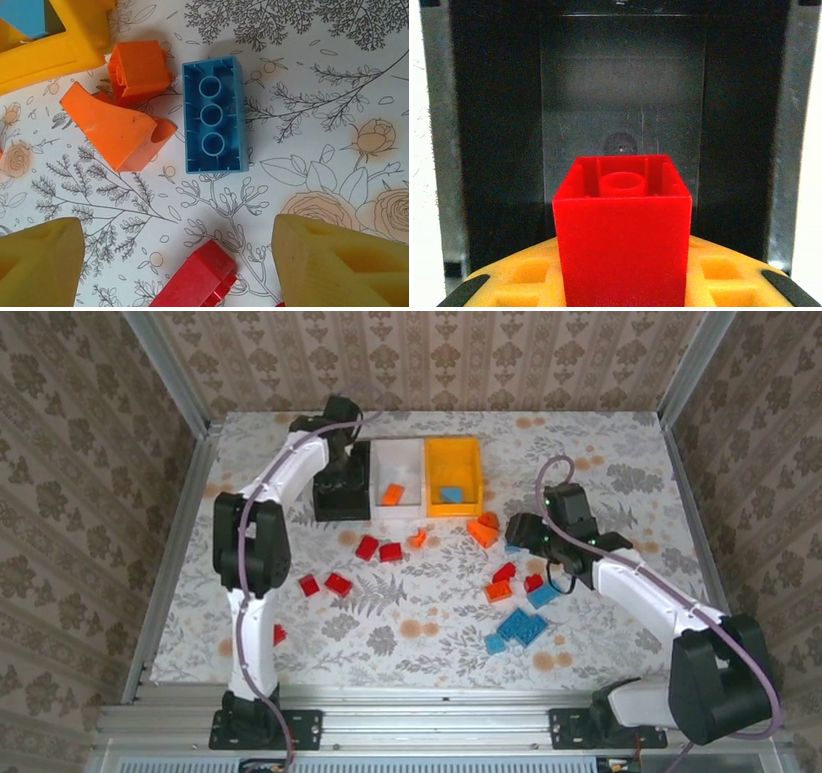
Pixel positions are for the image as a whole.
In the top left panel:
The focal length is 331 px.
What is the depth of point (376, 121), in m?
0.171
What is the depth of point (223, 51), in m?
0.210
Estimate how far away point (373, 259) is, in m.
0.071
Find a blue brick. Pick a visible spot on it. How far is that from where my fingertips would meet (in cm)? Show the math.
Where the fingertips would meet: at (178, 231), depth ≈ 9.3 cm
Blue brick: at (214, 115), depth ≈ 18.9 cm
Ahead = object depth - fingertip depth = 18.9 - 9.3 = 9.6 cm
Right of the fingertips ≈ 2.2 cm
Down from the fingertips ≈ -3.0 cm
Total distance = √(ahead² + right² + down²) = √(9.6² + 2.2² + (-3.0)²) = 10.3 cm
